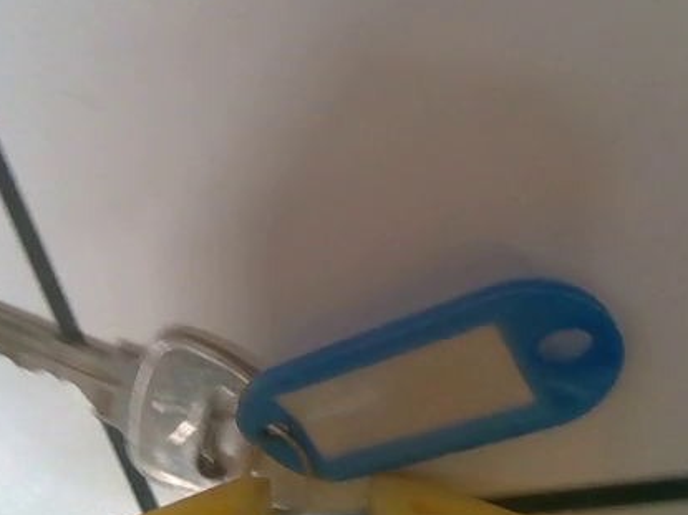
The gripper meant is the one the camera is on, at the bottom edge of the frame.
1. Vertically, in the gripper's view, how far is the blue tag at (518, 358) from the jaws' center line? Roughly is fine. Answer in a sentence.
In the gripper's frame, the blue tag sits relative to its pointing line, up or down, at 3 cm up.
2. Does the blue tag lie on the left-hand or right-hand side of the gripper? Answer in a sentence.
The blue tag is positioned to the gripper's right.
